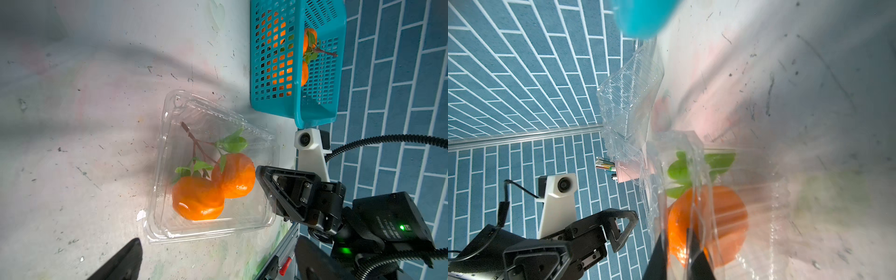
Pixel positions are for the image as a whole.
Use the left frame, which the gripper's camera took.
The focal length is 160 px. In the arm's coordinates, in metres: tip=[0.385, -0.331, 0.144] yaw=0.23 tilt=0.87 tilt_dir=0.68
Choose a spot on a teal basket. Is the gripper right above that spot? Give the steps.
Teal basket: at (298, 101)
Where the gripper would land: (138, 185)
Offset right in the picture ≈ 0.195 m
Offset up in the picture ≈ 0.097 m
Picture right, in the arm's axes = (cos(yaw), sin(yaw)) = (cos(0.23), sin(0.23)) = (0.974, 0.228)
Picture up, in the arm's axes = (-sin(yaw), cos(yaw)) = (-0.228, 0.974)
Move = offset right × picture right + offset up × picture up = 0.195 × (0.974, 0.228) + 0.097 × (-0.228, 0.974) = (0.168, 0.139) m
Target = tip + move = (0.385, -0.331) + (0.168, 0.139) = (0.553, -0.192) m
Length of the move = √(0.168² + 0.139²) = 0.218 m
Lined up (within 0.02 m)? 0.218 ≥ 0.02, so no
